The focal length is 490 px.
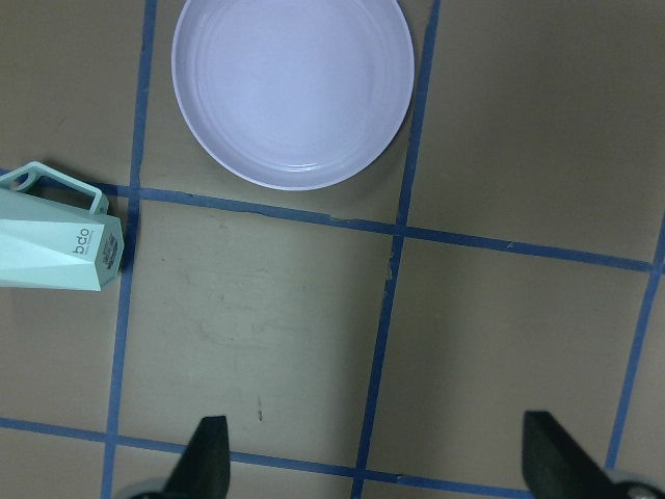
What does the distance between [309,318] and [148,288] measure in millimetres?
154

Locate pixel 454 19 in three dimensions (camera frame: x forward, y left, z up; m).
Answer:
(0.421, -0.099, 0.200)

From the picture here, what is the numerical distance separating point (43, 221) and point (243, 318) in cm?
18.5

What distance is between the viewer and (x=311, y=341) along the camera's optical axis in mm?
465

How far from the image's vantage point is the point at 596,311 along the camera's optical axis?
466 millimetres

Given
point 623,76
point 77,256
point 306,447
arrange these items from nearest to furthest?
1. point 77,256
2. point 623,76
3. point 306,447

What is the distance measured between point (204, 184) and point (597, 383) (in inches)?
16.78

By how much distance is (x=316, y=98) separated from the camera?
424 mm

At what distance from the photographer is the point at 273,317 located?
18.15 inches

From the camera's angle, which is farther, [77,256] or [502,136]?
[502,136]

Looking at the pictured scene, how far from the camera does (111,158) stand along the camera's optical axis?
0.44 metres

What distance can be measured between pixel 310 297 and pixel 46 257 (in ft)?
0.72

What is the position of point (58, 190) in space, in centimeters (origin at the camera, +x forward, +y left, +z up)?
(44.0, 25.6, 5.3)

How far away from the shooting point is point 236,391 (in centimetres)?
47.2

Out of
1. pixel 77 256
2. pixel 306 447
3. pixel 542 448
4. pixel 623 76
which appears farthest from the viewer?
pixel 306 447

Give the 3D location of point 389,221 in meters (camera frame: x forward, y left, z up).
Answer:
(0.448, -0.044, 0.025)

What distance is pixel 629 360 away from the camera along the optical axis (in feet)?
1.56

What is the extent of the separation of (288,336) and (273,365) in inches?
1.28

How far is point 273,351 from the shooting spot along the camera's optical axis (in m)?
0.47

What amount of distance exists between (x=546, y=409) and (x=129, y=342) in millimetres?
411

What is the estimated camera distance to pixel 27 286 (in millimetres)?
406

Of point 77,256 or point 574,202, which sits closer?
point 77,256

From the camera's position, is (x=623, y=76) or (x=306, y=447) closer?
(x=623, y=76)
